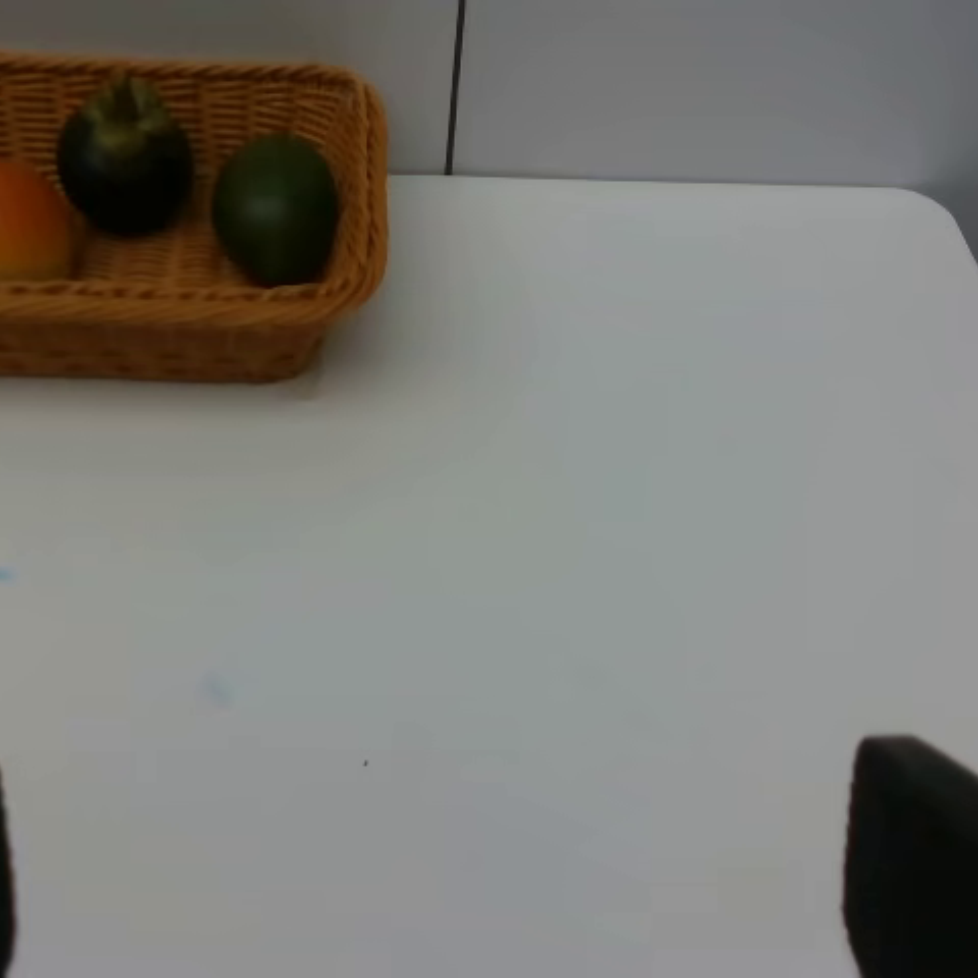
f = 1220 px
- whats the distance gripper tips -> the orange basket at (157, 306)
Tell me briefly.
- The distance separating the orange basket at (157, 306) from the fingertips is 39.2 centimeters.
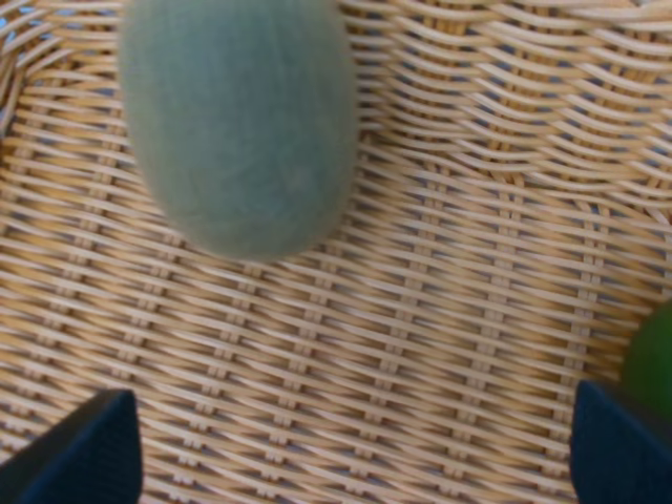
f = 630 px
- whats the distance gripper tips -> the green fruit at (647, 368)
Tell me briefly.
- The distance separating the green fruit at (647, 368) from the fingertips is 9.6 centimeters.
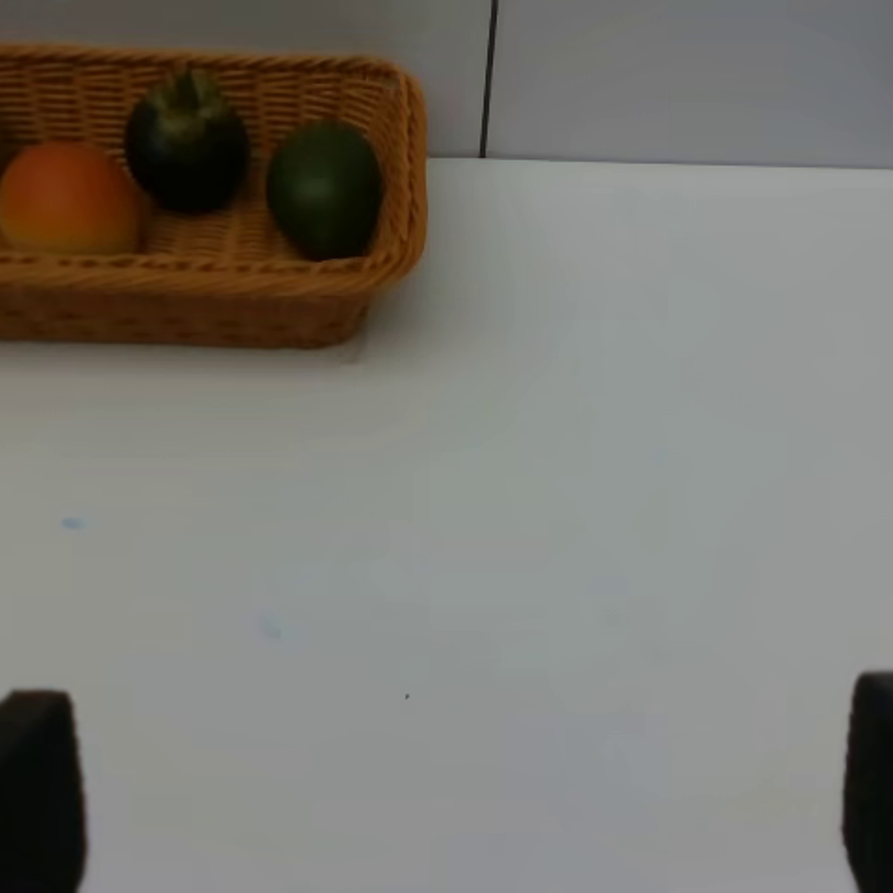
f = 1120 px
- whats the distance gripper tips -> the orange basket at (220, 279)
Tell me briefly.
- The distance separating the orange basket at (220, 279) from the fingertips is 39.0 centimeters.
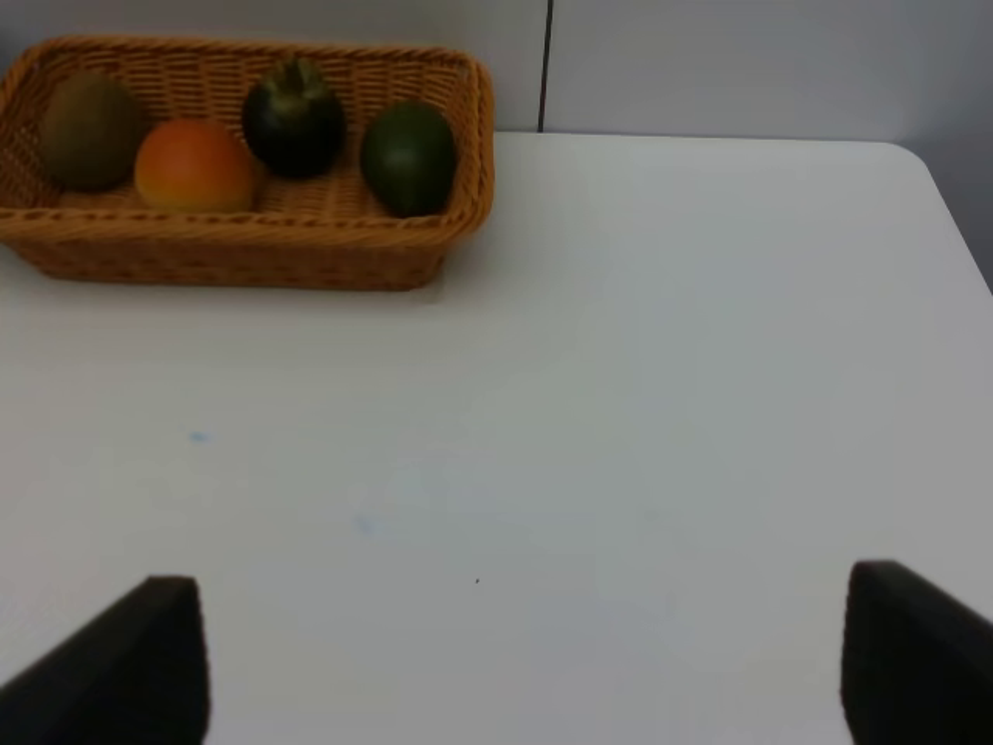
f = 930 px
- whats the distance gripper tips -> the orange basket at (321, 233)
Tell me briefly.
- The distance separating the orange basket at (321, 233) from the fingertips is 39.0 centimeters.
